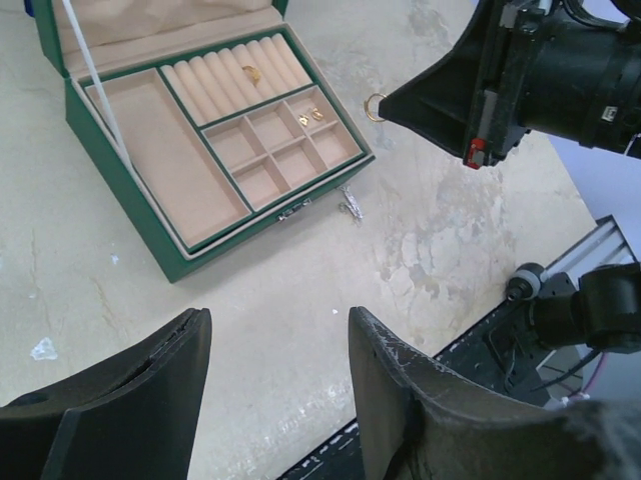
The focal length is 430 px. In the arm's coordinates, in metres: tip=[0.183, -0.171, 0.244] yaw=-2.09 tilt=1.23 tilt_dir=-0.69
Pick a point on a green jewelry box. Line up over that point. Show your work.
Green jewelry box: pixel (210, 122)
Where the gripper would land: (166, 368)
Error right in the picture ≈ 0.006 m
Error up in the picture ≈ 0.197 m
Picture right, in the arm's axes = (cos(yaw), sin(yaw)) = (cos(-2.09), sin(-2.09)) = (-0.496, -0.868)
Picture up, in the arm's axes = (-sin(yaw), cos(yaw)) = (0.868, -0.496)
Move = error right × picture right + error up × picture up = 0.006 × (-0.496, -0.868) + 0.197 × (0.868, -0.496) = (0.168, -0.103) m
Target = tip + move = (0.183, -0.171) + (0.168, -0.103) = (0.351, -0.274) m
Distance to move = √(0.168² + (-0.103)²) = 0.197 m
Lined up before moving (within 0.02 m)? 0.197 ≥ 0.02, so no
